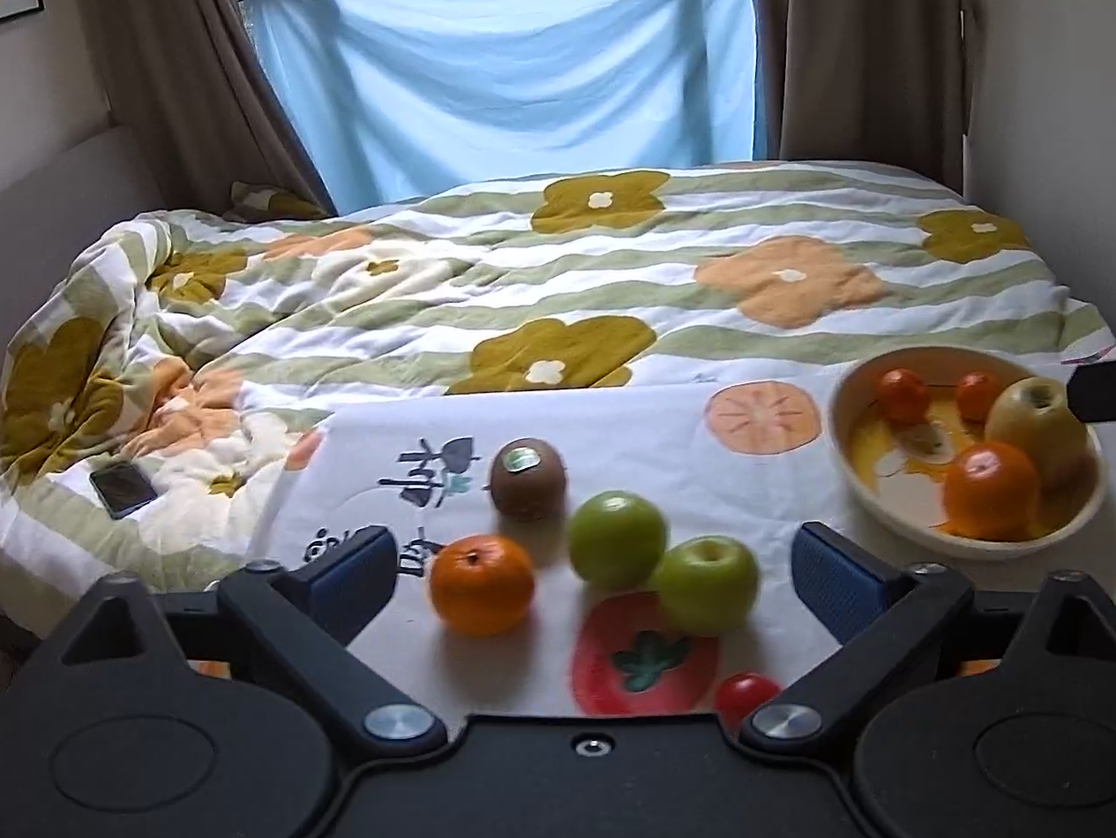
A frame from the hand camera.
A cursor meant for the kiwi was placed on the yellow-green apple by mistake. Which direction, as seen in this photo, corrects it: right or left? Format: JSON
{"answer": "left"}
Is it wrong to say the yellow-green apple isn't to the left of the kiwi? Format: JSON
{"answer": "no"}
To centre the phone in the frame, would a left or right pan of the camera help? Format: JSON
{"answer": "left"}
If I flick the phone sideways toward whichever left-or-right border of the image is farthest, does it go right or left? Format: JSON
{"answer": "right"}
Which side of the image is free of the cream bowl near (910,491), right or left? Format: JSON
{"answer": "left"}
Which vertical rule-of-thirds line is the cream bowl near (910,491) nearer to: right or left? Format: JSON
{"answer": "right"}
